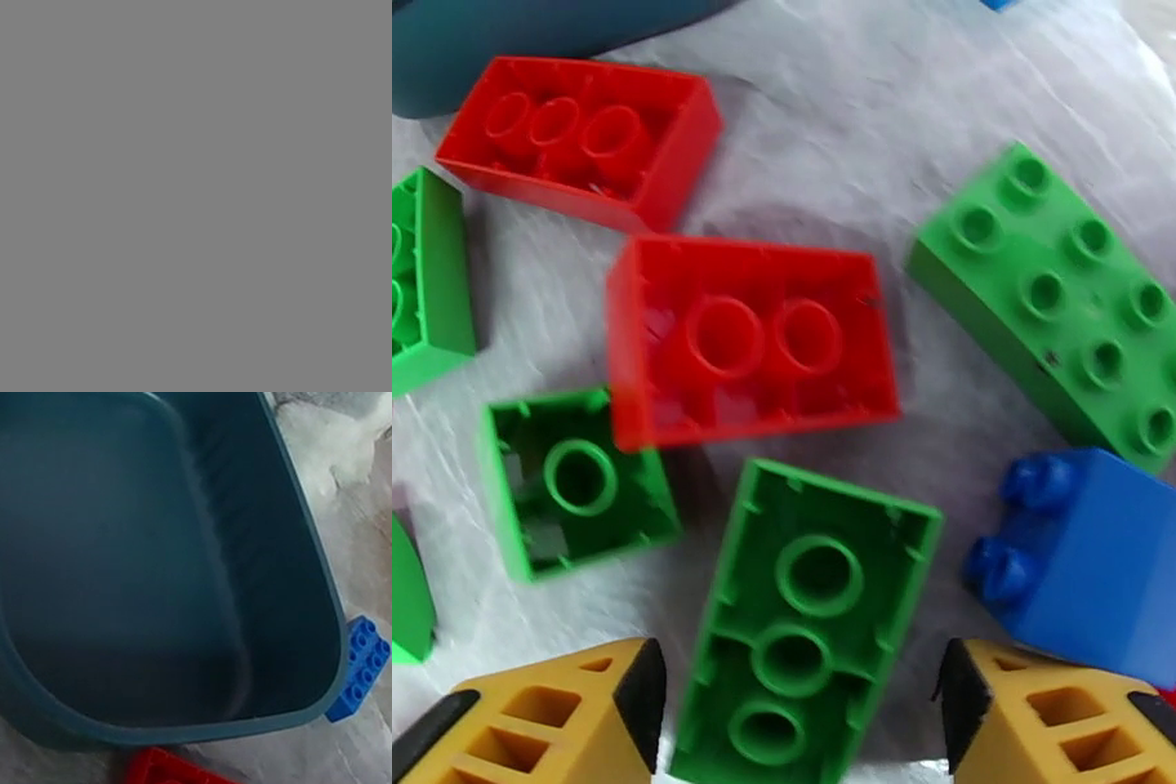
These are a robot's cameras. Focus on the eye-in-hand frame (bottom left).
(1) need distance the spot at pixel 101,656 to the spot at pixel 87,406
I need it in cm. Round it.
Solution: about 15 centimetres
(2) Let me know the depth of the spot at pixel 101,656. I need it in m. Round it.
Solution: about 0.26 metres
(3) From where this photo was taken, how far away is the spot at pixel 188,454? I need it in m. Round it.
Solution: about 0.35 metres
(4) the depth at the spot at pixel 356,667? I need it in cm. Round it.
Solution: about 33 centimetres
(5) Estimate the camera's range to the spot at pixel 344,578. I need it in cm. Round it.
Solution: about 39 centimetres
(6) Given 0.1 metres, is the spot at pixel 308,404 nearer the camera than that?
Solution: no
